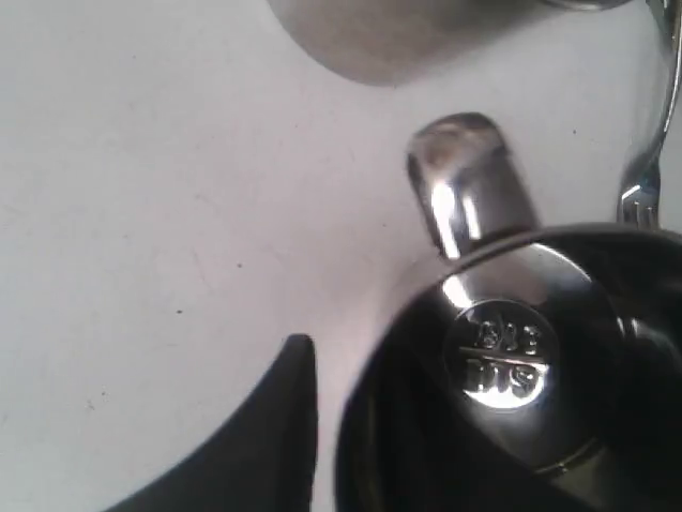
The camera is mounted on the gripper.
Operator: I'm trying to tell which is farther from the camera, the spot at pixel x=288, y=475 or the spot at pixel x=415, y=62.
1: the spot at pixel x=415, y=62
2: the spot at pixel x=288, y=475
Robot: 1: the spot at pixel x=415, y=62
Operator: How far is the steel mug at x=513, y=354 from me, looking through this camera?
1: 0.10 m
2: 0.15 m
Robot: 2: 0.15 m
Operator: How far apart are the spot at pixel x=299, y=236 and the steel mug at x=513, y=354 in real space, point to point?
1: 0.14 m
2: 0.02 m
3: 0.07 m
4: 0.04 m
Robot: 3: 0.07 m
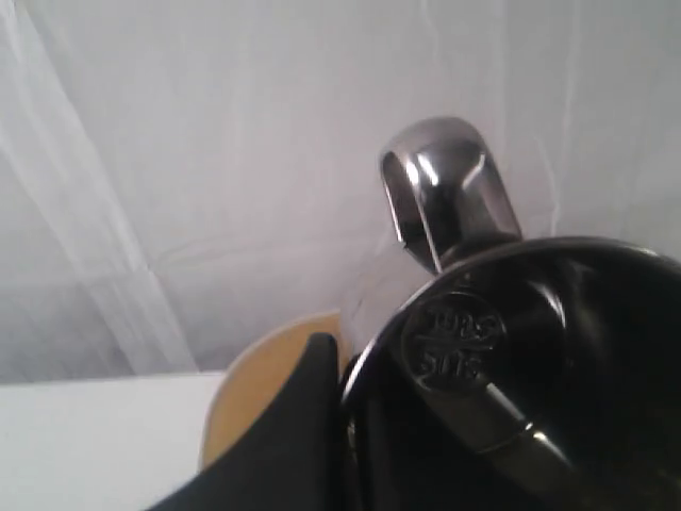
Operator: I'm trying to tell which is farther from the camera, the spot at pixel x=75, y=192 or the mug at x=553, y=373.
1: the spot at pixel x=75, y=192
2: the mug at x=553, y=373
Robot: 1: the spot at pixel x=75, y=192
Operator: How far is the spot at pixel x=176, y=396 from me, looking through this camera?
1: 0.23 m
2: 0.38 m
3: 0.14 m
4: 0.08 m
Robot: 2: 0.38 m
Operator: How far apart are the spot at pixel x=75, y=192 and the spot at pixel x=296, y=40 in real space, point to point?
1: 0.19 m
2: 0.11 m
Robot: 1: 0.19 m
